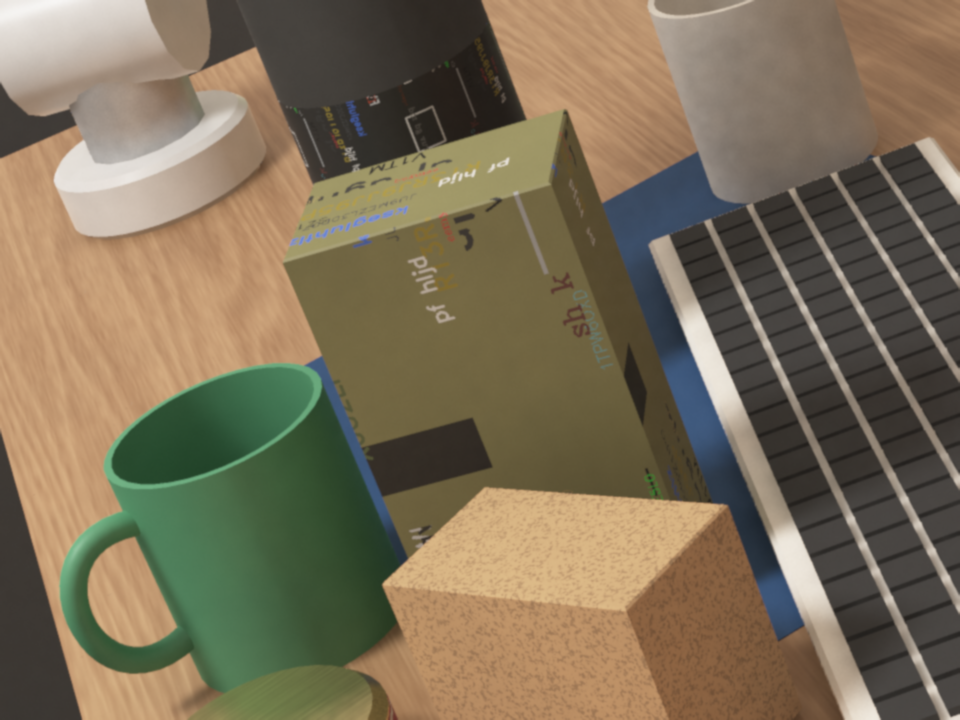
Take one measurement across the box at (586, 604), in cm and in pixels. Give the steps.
True span ≈ 11.6 cm
Edges: (391, 604), (763, 604)
Span in pixels = 763 - 391 = 372 px
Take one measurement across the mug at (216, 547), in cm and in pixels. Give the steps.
True span ≈ 11.6 cm
Edges: (63, 613), (365, 484)
Span in pixels = √((365 - 63)² + (613 - 484)²) = 328 px
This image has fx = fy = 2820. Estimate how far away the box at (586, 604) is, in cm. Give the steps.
Distance from the camera = focal length × true span / span in pixels = 2820 × 11.6 / 372 = 87.9 cm
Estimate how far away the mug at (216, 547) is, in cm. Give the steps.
Distance from the camera = focal length × true span / span in pixels = 2820 × 11.6 / 328 = 99.7 cm
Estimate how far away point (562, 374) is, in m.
0.923
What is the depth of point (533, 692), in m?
0.865
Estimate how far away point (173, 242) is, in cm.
147.1
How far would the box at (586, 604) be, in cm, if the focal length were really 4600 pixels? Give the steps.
Distance from the camera = focal length × true span / span in pixels = 4600 × 11.6 / 372 = 143.4 cm
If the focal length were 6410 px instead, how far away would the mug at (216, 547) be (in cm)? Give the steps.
Distance from the camera = focal length × true span / span in pixels = 6410 × 11.6 / 328 = 226.7 cm
